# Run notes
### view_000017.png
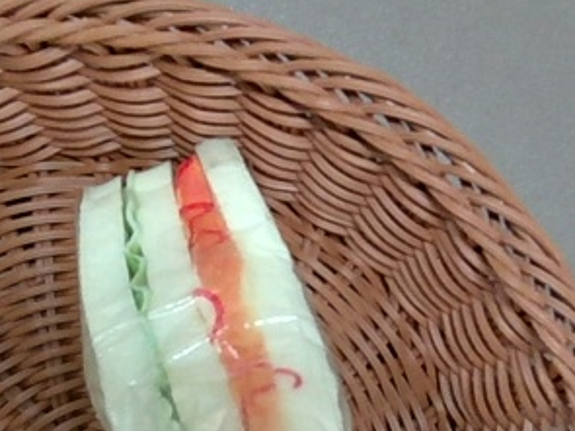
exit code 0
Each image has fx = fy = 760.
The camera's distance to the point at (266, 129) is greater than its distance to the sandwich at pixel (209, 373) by 6.0 centimeters.
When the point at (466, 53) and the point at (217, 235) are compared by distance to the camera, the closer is the point at (217, 235).
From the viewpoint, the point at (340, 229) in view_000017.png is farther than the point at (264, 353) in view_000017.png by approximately 7.9 centimeters.
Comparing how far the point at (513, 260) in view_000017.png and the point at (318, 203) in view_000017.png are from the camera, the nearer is the point at (513, 260) in view_000017.png.
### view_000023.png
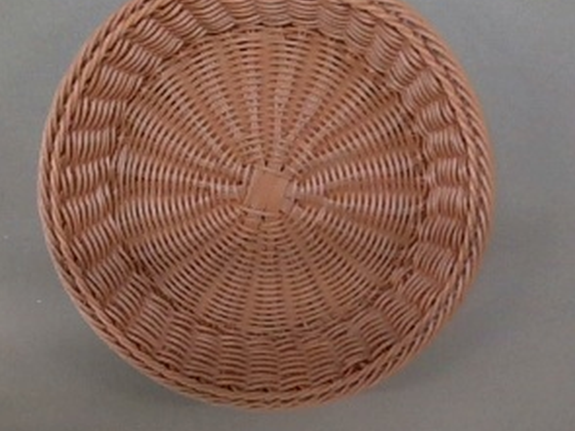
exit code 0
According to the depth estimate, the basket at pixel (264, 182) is 53.2 centimeters from the camera.
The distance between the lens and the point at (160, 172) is 53.3 centimeters.
